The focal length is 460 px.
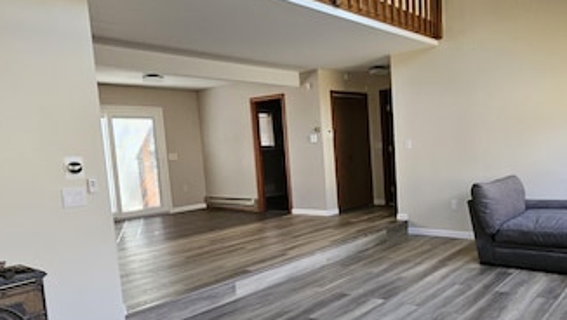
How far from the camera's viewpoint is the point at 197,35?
187 inches

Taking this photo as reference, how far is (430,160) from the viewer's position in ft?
18.7

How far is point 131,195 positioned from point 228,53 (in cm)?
433

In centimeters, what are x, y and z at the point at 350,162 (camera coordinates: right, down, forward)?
(113, 5, 742)

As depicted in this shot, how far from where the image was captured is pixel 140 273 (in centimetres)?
461

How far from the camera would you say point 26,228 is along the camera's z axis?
304cm

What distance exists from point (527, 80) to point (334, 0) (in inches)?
96.0

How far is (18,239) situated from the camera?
3007 millimetres

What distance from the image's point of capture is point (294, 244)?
17.1 ft

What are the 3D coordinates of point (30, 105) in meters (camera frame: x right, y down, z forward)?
(-1.38, -0.29, 3.07)

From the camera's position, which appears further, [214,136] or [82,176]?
[214,136]

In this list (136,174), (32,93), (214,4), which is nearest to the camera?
(32,93)

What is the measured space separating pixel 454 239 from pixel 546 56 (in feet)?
7.93

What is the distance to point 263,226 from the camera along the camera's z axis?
6620 millimetres

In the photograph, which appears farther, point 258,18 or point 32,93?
point 258,18

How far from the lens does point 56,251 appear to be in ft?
10.2

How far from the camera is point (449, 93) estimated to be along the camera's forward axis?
544cm

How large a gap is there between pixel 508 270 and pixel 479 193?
79cm

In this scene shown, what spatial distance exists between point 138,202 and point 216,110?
2.16 meters

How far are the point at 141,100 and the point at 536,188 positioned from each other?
6.83 m

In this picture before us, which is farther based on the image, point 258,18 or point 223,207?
point 223,207

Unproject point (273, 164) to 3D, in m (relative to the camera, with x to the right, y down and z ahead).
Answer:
(-0.09, 0.10, 8.68)

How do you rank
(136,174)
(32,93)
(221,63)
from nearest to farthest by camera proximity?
(32,93) < (221,63) < (136,174)
